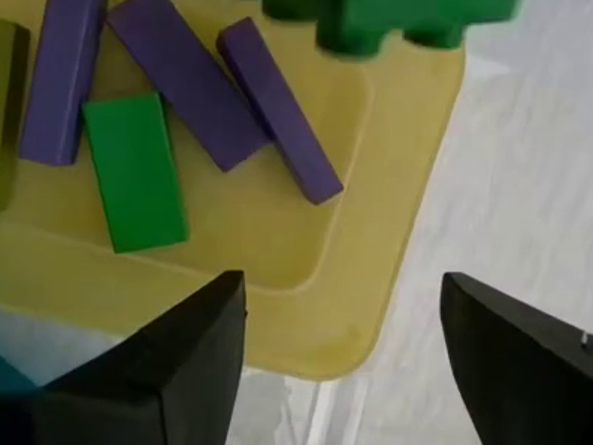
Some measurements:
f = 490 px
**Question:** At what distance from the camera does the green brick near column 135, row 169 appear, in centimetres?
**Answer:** ~18.8 cm

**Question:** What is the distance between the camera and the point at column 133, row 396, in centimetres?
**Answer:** ~5.7 cm

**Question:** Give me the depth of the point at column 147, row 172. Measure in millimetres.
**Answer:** ~188 mm

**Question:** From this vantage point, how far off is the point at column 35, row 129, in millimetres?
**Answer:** ~176 mm

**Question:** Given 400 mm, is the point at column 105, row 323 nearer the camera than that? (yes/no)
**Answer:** Yes

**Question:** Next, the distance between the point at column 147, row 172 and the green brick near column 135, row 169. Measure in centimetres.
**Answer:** ~0.5 cm

